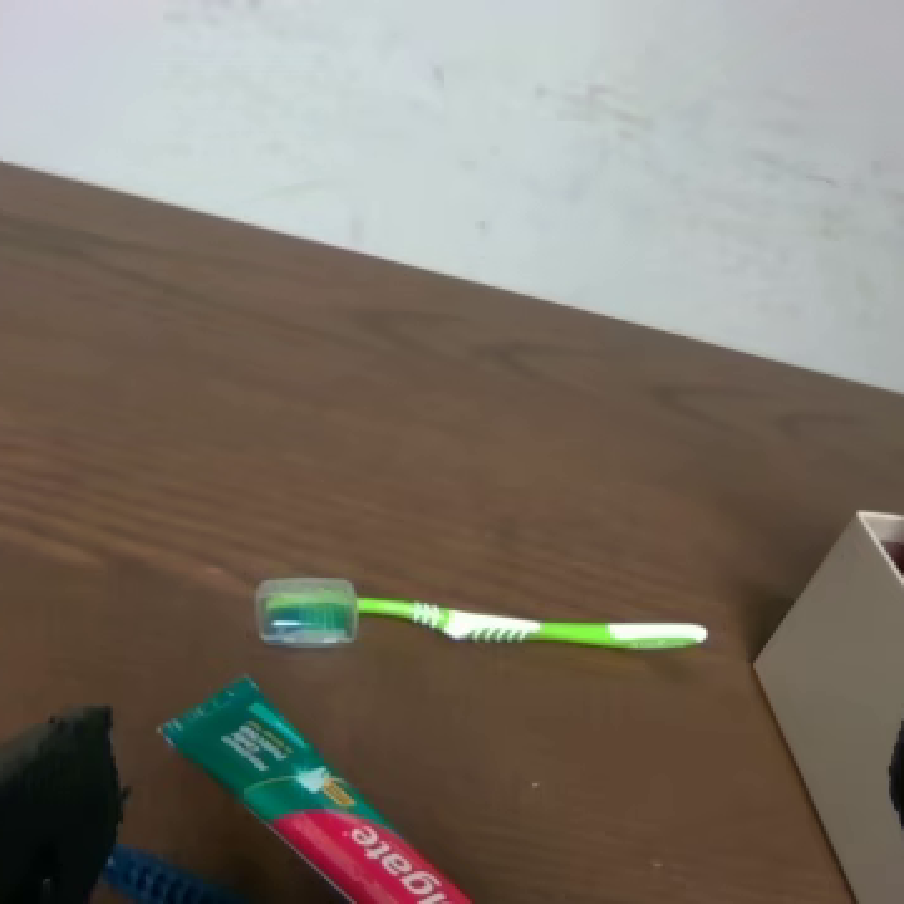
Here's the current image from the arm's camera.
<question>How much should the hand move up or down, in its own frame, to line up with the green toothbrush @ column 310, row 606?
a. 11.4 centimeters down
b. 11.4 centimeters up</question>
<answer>a.</answer>
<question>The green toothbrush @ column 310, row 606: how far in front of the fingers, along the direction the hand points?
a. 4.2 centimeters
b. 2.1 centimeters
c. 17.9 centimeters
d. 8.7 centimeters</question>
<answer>c.</answer>
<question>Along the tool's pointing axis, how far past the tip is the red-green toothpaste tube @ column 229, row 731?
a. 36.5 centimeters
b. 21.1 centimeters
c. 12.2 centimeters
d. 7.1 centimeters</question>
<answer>c.</answer>
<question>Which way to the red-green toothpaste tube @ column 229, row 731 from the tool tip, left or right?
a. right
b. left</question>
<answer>b.</answer>
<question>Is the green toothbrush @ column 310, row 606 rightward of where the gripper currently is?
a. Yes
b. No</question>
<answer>b.</answer>
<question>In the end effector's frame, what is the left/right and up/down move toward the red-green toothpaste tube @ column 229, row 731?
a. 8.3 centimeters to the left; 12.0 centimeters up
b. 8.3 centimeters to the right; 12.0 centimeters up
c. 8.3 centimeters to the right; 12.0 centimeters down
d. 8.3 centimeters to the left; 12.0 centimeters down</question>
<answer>d.</answer>
